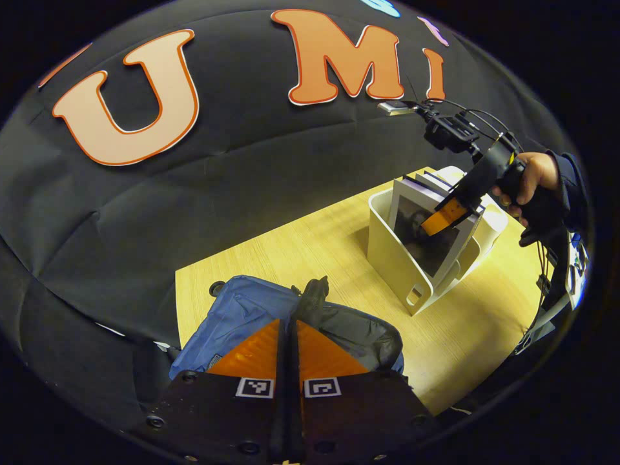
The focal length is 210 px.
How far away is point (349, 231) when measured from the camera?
615 mm

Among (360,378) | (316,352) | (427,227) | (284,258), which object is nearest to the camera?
(360,378)

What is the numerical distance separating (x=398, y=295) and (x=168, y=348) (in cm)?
87.8

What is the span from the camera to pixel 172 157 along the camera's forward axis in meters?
0.323

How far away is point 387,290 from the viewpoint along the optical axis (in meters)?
0.467

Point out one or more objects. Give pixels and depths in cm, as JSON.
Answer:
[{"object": "black cloth wall", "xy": [230, 188], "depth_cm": 45.6}]

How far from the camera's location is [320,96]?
0.352m

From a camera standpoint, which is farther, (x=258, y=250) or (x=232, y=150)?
(x=258, y=250)

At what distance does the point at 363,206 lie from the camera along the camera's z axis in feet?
2.258

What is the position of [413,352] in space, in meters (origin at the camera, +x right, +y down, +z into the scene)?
(0.228, 0.275, 0.321)

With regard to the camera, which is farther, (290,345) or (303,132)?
(303,132)

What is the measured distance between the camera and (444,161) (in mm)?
852

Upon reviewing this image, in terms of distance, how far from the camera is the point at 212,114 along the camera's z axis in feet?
0.968

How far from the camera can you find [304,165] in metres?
0.510

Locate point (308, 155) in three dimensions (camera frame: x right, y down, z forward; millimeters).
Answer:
(1, -220, 491)

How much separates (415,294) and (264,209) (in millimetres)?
460

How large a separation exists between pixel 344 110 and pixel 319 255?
0.438 metres

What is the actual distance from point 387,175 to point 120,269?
95.5 centimetres
